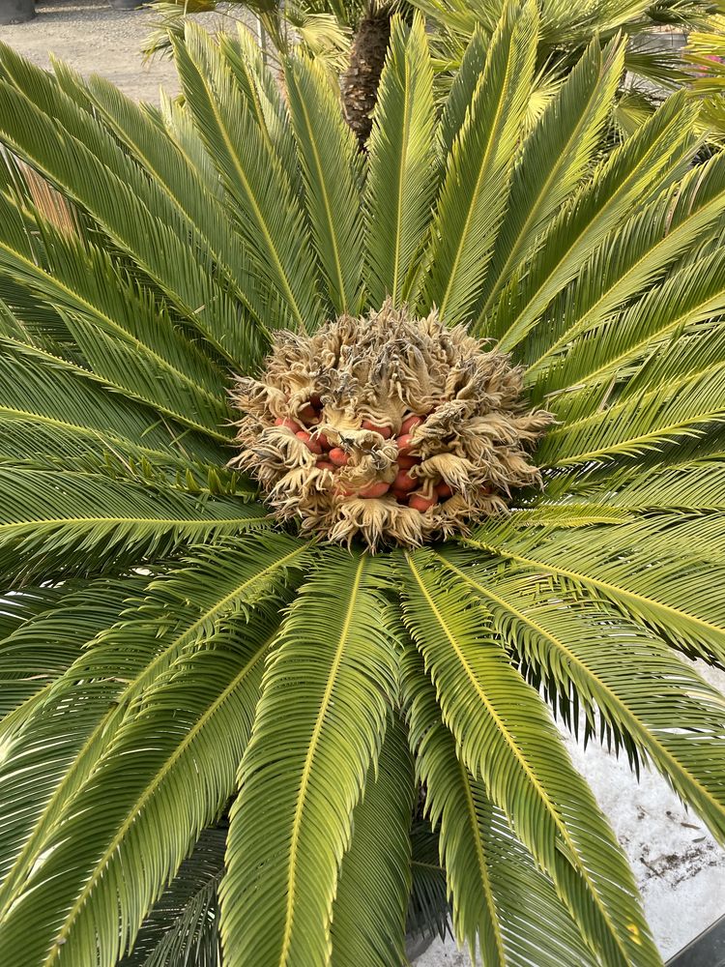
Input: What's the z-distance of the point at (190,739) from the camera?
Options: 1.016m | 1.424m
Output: 1.016m
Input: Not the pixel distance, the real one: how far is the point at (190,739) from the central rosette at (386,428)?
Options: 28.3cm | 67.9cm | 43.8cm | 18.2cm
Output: 43.8cm
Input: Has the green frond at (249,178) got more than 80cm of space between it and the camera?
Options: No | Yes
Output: Yes
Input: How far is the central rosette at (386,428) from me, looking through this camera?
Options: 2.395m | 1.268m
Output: 1.268m
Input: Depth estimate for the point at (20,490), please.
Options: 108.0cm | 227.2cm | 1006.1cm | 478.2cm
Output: 108.0cm
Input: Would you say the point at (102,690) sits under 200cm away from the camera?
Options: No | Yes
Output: Yes
